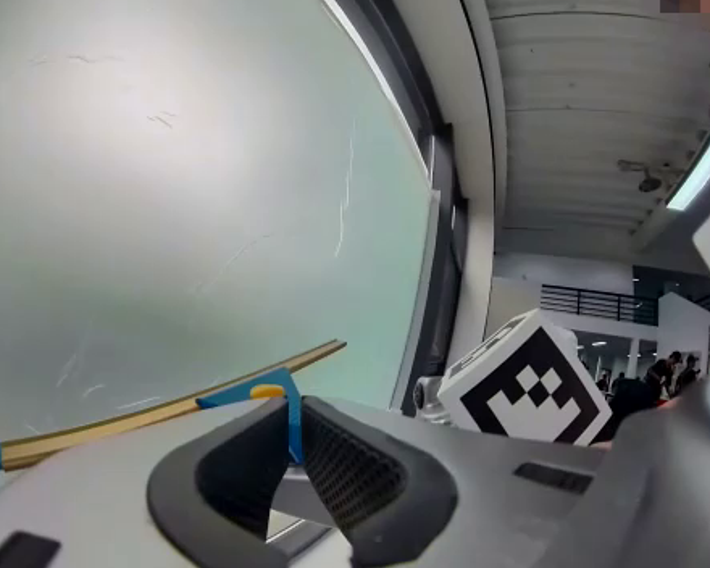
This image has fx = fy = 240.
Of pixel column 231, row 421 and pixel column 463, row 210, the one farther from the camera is pixel column 463, row 210.
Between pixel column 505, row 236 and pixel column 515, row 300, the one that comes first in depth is pixel column 515, row 300.
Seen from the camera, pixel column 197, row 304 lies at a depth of 0.30 meters.
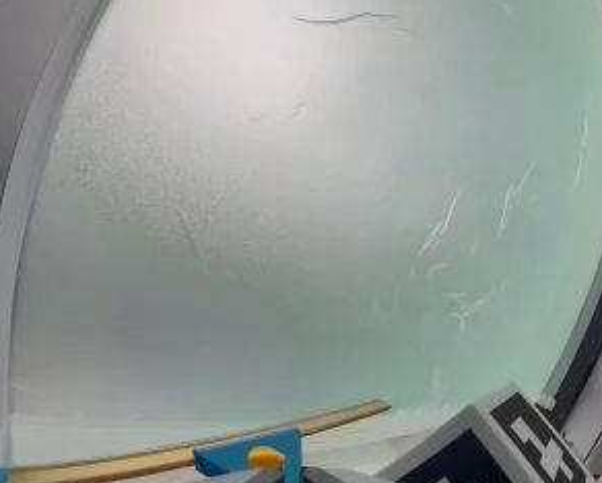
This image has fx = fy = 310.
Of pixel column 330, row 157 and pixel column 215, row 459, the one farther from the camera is pixel column 330, row 157.
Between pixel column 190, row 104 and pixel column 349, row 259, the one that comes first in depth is pixel column 190, row 104.
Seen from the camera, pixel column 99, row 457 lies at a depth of 0.17 meters.
